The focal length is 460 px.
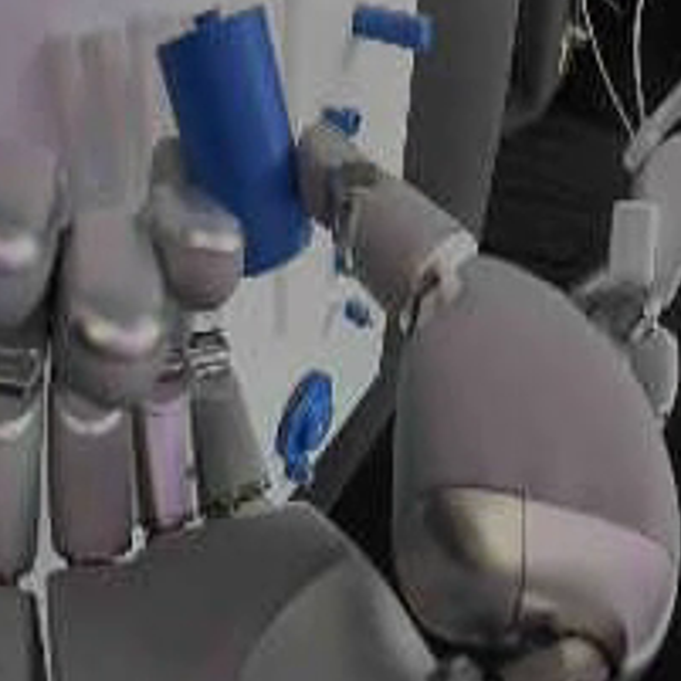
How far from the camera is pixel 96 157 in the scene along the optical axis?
0.129 meters

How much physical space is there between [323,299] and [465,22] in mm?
273

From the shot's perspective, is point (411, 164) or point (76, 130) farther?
point (411, 164)

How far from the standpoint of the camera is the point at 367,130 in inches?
11.14

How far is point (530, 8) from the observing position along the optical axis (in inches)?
43.36

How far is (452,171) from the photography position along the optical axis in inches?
19.15

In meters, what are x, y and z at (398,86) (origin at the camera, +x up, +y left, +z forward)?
(0.143, -0.044, 0.303)

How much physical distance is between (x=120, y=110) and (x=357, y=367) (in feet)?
1.022

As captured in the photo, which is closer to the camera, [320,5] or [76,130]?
[76,130]

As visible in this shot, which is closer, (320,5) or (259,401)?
(320,5)

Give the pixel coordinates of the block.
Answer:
[232,133]

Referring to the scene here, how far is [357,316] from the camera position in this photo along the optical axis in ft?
1.066

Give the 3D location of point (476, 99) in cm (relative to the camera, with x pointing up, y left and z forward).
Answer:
(21.9, -16.5, 49.3)

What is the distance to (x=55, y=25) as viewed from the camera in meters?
0.103

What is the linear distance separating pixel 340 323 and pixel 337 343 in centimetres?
1.5

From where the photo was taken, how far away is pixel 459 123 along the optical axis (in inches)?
18.16

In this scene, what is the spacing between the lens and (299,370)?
32.0 cm

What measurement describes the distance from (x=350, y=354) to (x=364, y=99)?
7.00 inches
